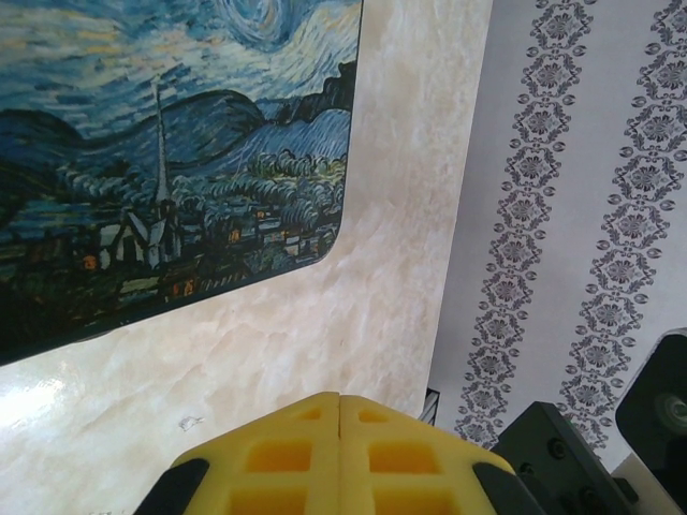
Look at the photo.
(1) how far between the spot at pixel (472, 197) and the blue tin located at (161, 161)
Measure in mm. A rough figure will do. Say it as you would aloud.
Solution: Five hundred ninety-seven millimetres.
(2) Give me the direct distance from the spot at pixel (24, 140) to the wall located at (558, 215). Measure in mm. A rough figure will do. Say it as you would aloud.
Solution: Six hundred nineteen millimetres.
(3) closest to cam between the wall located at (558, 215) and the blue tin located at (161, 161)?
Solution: The blue tin.
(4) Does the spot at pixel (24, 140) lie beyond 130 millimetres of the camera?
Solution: Nope.
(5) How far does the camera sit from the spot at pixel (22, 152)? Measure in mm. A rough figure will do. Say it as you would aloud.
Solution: Sixty-one millimetres.
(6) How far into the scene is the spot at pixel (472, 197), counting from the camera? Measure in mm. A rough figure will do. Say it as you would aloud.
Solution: Six hundred twenty-five millimetres.
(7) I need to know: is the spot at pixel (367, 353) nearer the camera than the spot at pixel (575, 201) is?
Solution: Yep.
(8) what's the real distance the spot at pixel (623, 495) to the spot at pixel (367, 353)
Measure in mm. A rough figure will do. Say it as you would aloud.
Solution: Two hundred seventy-one millimetres.
